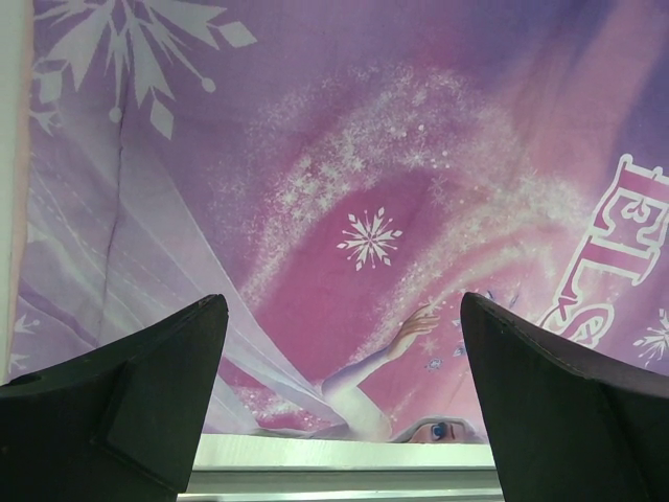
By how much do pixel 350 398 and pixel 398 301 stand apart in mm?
91

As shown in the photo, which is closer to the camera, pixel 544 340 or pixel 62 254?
pixel 544 340

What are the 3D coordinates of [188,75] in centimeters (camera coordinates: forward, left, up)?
(21.2, 7.9, 9.2)

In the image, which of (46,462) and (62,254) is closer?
(46,462)

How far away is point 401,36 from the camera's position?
23.1cm

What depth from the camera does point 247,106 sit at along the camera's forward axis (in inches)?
8.86

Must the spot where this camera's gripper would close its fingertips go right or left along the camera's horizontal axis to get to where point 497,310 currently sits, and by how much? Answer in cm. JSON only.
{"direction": "right", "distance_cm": 4.6}

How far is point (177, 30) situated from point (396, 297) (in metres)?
0.210

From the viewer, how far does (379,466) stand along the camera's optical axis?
37.0cm

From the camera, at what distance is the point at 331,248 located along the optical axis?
10.59 inches

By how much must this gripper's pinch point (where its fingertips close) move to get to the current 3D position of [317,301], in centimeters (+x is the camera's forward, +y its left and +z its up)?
(13.2, 1.7, -1.5)

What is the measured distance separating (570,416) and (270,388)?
0.252 metres

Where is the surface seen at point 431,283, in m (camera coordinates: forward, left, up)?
(0.297, -0.066, -0.023)

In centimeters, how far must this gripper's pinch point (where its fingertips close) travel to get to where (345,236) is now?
12.2

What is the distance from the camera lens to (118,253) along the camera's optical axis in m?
0.238

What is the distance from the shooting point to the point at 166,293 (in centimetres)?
25.4

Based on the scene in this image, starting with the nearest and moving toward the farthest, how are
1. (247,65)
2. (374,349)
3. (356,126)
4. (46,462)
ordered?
1. (46,462)
2. (247,65)
3. (356,126)
4. (374,349)

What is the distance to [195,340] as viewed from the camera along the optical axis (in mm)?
120

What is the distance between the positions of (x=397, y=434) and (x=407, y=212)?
0.650 ft

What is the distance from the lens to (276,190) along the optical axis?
0.809 feet

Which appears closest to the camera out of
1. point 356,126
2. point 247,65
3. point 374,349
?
point 247,65

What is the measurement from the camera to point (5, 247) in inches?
8.81

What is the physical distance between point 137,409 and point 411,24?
23.2cm

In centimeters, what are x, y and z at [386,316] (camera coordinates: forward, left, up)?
(29.9, -3.4, -4.7)

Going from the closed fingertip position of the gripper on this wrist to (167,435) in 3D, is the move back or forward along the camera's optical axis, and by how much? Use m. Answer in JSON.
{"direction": "back", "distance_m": 0.048}

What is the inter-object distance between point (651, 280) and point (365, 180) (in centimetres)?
28.0

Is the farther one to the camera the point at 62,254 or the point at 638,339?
the point at 638,339
